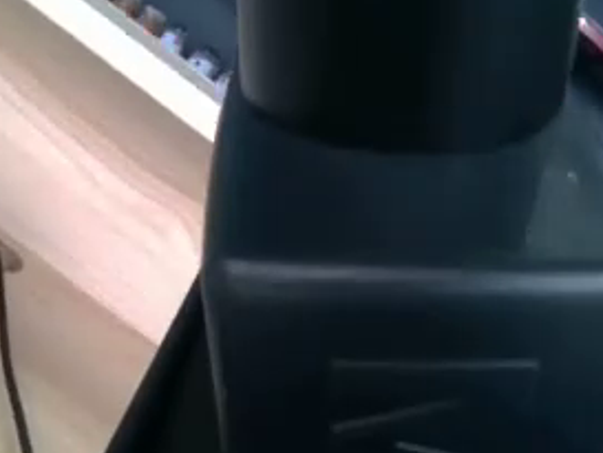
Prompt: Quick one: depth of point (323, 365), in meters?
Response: 0.059 meters

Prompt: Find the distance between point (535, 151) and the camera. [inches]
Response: 2.5 inches

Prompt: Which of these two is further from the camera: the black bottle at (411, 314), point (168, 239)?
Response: point (168, 239)

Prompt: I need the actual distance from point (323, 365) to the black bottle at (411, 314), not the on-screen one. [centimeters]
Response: 0.9 centimeters

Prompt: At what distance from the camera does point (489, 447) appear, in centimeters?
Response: 6.3 centimeters

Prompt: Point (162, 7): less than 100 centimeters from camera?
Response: no

